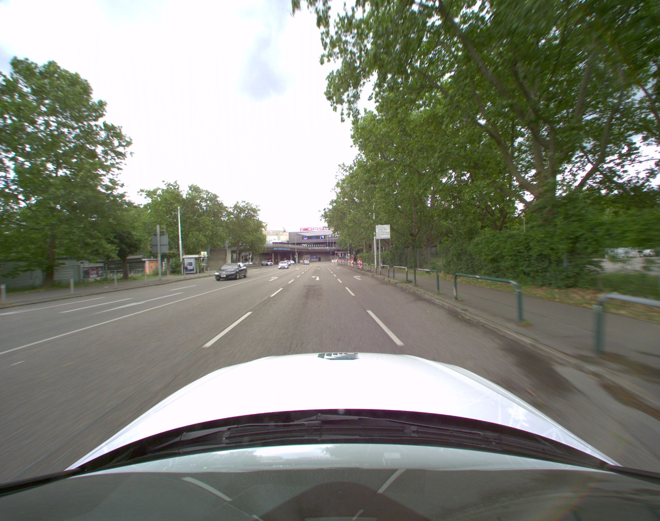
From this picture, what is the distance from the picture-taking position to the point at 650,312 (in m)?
5.19

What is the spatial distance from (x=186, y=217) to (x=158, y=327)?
46988 mm

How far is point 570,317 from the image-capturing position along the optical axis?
5249 millimetres

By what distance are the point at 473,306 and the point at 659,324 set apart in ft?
10.4

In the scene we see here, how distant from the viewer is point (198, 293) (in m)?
11.9

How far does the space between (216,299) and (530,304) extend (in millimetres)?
10574

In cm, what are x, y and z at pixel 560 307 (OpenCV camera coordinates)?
(572, 121, 627)

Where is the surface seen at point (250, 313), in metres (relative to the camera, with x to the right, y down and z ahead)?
(-2.32, 1.50, 6.85)

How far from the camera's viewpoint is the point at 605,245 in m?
6.88

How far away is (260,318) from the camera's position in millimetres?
6402

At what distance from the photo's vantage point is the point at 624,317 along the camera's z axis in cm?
510

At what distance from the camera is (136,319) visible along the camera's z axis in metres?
6.58

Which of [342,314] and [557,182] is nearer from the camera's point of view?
[342,314]

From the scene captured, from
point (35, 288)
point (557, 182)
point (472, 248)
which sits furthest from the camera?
point (35, 288)

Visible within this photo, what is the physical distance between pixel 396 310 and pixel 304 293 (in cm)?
488

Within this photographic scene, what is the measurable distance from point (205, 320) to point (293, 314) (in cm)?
219

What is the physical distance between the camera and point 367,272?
2580 cm

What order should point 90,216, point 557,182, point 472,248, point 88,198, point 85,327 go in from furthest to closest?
point 90,216 > point 88,198 > point 472,248 > point 557,182 > point 85,327

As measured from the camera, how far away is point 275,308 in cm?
760

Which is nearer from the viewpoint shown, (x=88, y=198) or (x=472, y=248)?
(x=472, y=248)

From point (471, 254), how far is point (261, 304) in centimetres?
1220

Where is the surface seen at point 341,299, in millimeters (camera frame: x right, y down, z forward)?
(253, 1503, 9254)

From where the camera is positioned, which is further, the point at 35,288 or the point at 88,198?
the point at 35,288
